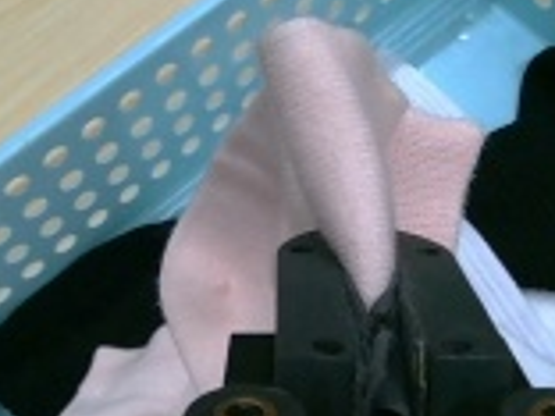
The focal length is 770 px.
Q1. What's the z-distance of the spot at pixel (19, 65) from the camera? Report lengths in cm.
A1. 34.7cm.

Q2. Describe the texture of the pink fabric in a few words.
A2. Soft, finely knitted

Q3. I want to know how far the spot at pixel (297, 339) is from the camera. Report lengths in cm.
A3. 8.5cm.

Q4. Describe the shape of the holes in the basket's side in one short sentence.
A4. The holes are round.

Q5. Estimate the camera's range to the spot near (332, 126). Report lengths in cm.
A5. 11.5cm.

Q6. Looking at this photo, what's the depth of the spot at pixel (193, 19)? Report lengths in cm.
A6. 24.9cm.

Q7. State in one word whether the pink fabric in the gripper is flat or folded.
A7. Folded

